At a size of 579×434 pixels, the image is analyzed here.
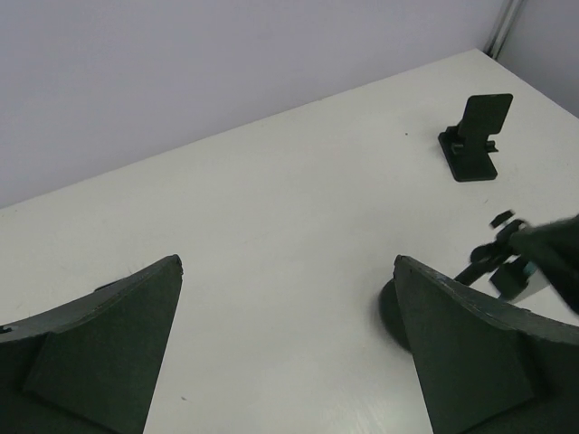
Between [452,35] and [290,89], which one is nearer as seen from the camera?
[290,89]

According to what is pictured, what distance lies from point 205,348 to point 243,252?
146 millimetres

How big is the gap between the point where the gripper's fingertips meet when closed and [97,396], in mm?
83

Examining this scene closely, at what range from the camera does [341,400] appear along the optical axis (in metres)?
0.417

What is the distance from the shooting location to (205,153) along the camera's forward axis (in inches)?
25.72

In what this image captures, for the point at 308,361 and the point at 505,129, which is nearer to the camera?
the point at 308,361

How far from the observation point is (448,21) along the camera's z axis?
0.703 metres

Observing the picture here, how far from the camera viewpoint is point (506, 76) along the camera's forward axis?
2.404ft

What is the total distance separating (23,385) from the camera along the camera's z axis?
6.2 centimetres

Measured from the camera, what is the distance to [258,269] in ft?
1.702

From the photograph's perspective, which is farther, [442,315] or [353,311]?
[353,311]

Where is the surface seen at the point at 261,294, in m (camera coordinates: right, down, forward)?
(-0.041, 0.100, 0.498)

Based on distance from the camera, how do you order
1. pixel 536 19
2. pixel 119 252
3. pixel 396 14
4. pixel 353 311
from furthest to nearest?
pixel 536 19 → pixel 396 14 → pixel 119 252 → pixel 353 311

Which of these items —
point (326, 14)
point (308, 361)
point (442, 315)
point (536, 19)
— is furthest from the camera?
point (536, 19)

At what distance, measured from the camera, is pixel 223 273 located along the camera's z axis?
0.518 m

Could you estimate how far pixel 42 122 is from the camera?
526 mm

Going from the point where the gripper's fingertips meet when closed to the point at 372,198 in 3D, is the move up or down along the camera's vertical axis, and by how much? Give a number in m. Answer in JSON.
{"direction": "up", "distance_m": 0.056}

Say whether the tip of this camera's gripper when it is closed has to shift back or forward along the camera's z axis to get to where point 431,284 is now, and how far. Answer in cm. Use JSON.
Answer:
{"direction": "back", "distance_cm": 3.9}

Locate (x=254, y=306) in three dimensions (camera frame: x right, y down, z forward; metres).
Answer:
(-0.051, 0.116, 0.488)

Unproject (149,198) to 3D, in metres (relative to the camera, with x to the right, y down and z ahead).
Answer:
(-0.242, -0.041, 0.604)

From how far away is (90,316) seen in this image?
0.084 meters

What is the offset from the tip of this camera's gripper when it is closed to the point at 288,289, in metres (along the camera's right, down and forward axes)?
(-0.003, 0.077, 0.350)

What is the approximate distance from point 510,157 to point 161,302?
66.0 centimetres

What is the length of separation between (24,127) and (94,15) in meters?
0.201

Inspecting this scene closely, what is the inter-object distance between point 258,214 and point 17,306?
1.228 ft

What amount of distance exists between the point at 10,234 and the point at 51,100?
239 mm

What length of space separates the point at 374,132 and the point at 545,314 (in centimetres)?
39.4
